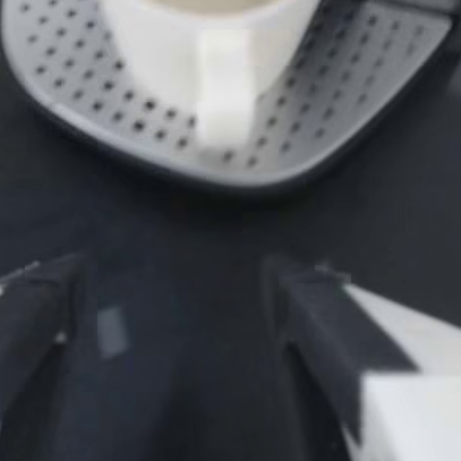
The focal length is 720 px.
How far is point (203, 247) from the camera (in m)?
0.303
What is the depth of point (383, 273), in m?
0.298
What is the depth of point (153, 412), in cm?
29.0
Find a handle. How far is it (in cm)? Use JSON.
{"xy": [227, 97], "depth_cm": 20.1}
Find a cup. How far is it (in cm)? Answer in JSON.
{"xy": [204, 61], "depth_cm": 20.0}
